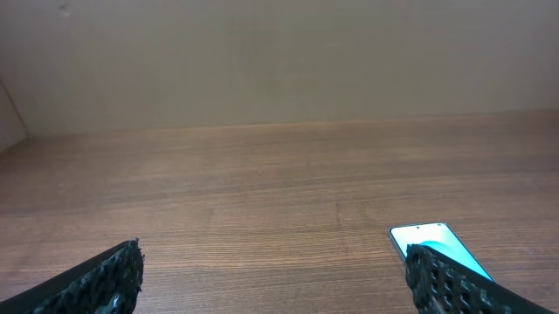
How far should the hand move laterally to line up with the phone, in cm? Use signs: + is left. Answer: -17.1
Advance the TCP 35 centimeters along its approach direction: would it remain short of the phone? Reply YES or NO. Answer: NO
